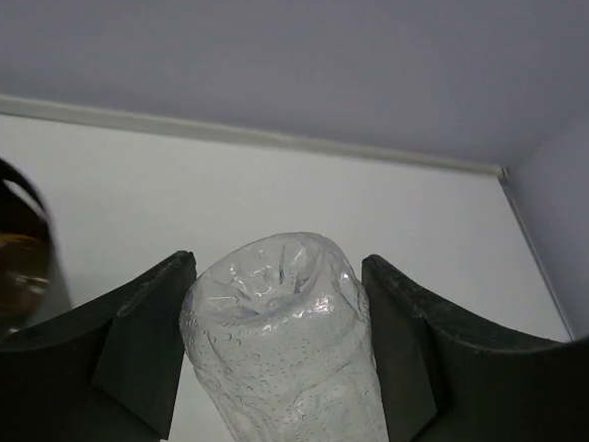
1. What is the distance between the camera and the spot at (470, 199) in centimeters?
83.0 cm.
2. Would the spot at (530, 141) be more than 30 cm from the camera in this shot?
Yes.
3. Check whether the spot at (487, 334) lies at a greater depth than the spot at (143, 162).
No.
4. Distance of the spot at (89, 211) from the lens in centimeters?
53.9 cm.
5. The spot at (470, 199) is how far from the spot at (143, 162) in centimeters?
64.9 cm.
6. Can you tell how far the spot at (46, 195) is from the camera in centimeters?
53.1 cm.
